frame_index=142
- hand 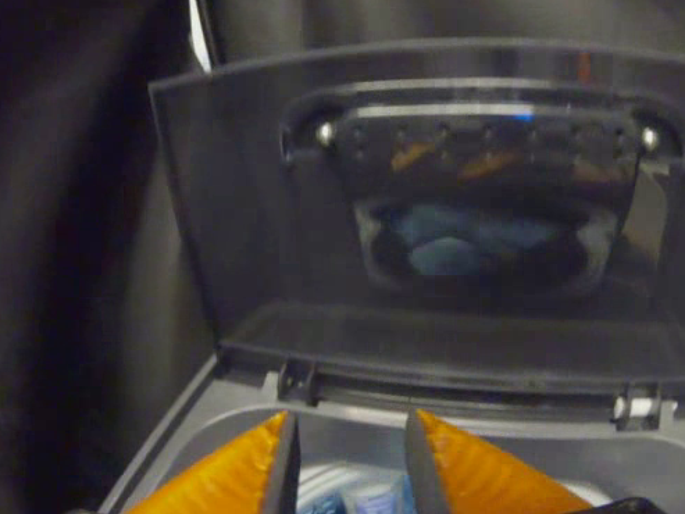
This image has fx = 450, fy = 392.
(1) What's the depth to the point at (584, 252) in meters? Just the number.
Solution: 0.199
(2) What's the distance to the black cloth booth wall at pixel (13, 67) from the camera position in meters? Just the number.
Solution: 0.212
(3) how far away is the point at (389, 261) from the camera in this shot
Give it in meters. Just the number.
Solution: 0.241
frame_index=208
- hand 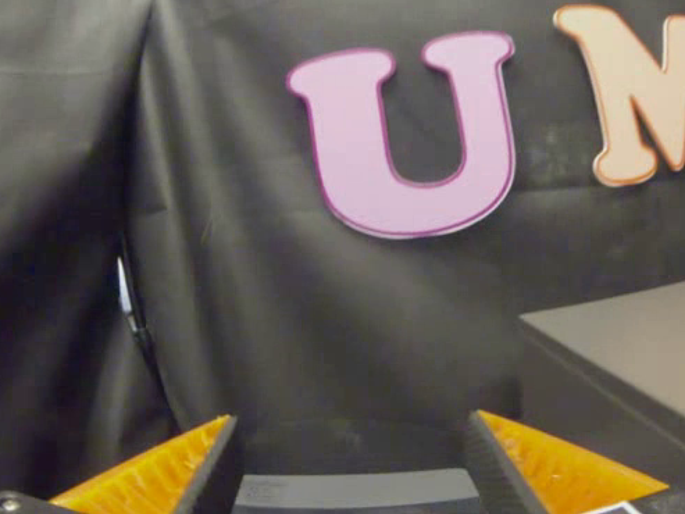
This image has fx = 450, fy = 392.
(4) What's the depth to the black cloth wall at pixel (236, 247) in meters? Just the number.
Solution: 0.597
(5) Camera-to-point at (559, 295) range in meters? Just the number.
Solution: 0.546
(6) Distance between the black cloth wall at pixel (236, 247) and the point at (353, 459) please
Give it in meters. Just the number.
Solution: 0.346
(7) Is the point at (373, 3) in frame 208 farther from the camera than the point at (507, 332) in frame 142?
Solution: yes
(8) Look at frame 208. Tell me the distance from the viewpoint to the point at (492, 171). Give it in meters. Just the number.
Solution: 0.533
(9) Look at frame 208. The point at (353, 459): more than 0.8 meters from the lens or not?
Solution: no
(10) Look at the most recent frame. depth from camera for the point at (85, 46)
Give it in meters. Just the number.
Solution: 0.467
